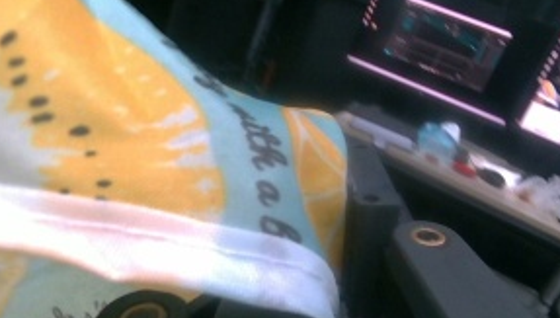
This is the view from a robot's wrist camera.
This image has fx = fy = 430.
### In this image, which is closer: pixel column 231, row 77 or pixel column 521, row 69?
pixel column 521, row 69

### please estimate depth for pixel column 305, row 10
I need it in cm. Round it. Number only.
199

### camera to pixel column 383, row 153 distance pls
I need it in cm. Round it. Number only.
112

### From where this photo was taken, how far away is pixel column 293, row 90? I need it in cm. Round it. Number only.
209

### Are the camera and pixel column 379, row 84 separated by more than 300 cm?
Nope

### how far is it pixel column 293, row 90 to pixel column 383, row 153
I need it in cm. Round it. Number only.
104

### How far off is pixel column 379, row 84 from pixel column 240, row 47? I need it in cm. Round it. Number only.
71

### Pixel column 240, row 47 closer than 300 cm to the lens?
Yep

